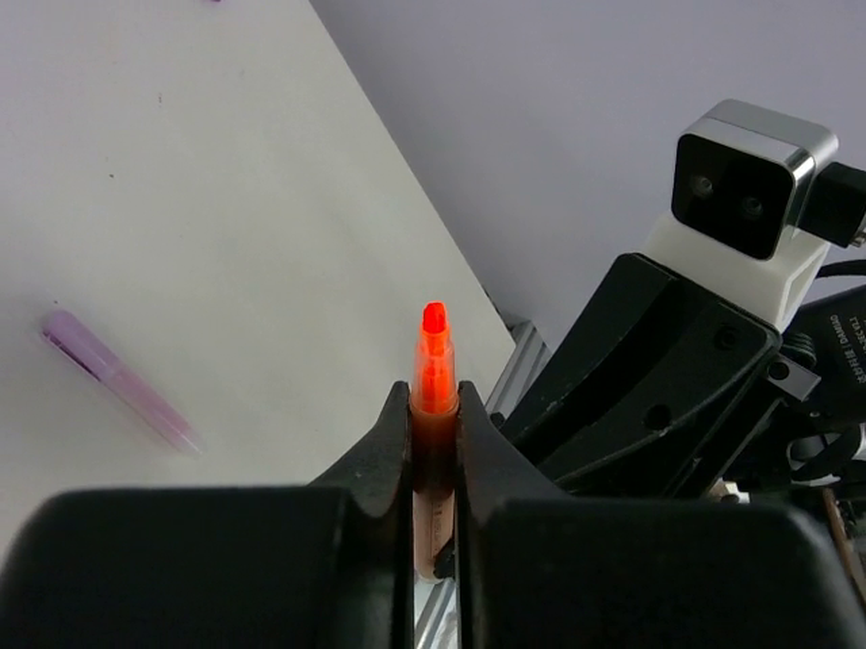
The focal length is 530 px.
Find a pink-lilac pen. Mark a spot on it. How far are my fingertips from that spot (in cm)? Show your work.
Where the fingertips would meet: pixel (434, 392), depth: about 14.9 cm
Pink-lilac pen: pixel (64, 330), depth: about 29.5 cm
Ahead = object depth - fingertip depth = 29.5 - 14.9 = 14.6 cm
Right of the fingertips: about -21.0 cm
Down from the fingertips: about -1.6 cm
Distance = sqrt(ahead^2 + right^2 + down^2) = sqrt(14.6^2 + (-21.0)^2 + (-1.6)^2) = 25.6 cm
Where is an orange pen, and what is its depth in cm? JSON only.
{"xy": [435, 402], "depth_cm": 11.5}
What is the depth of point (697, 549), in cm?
3.2
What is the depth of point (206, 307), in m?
0.386
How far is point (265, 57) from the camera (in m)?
0.528
